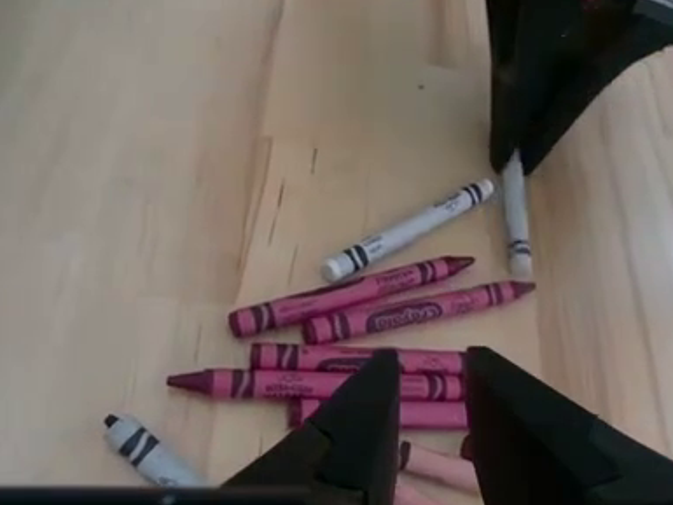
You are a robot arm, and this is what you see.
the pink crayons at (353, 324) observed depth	7.2 in
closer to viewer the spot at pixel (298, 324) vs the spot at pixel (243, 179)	the spot at pixel (298, 324)
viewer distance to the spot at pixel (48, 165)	7.5 in
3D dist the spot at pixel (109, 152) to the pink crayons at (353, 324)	4.0 in
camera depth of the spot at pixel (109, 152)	7.8 in
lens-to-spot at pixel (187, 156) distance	8.1 in
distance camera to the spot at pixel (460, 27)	11.3 in
